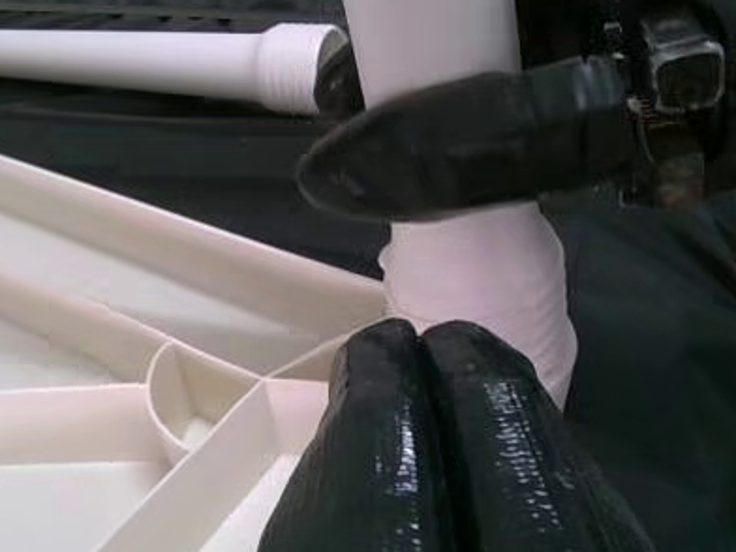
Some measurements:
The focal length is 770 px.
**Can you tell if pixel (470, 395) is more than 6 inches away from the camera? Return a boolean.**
false

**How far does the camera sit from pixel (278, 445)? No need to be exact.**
About 7 inches.

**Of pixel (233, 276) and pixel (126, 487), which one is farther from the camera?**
Pixel (233, 276) is more distant.

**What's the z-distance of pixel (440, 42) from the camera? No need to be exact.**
Its depth is about 6 inches.

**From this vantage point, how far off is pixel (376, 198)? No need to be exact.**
About 6 inches from the camera.

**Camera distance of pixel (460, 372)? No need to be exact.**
Roughly 3 inches from the viewpoint.

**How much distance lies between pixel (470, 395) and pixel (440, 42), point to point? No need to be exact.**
~4 inches

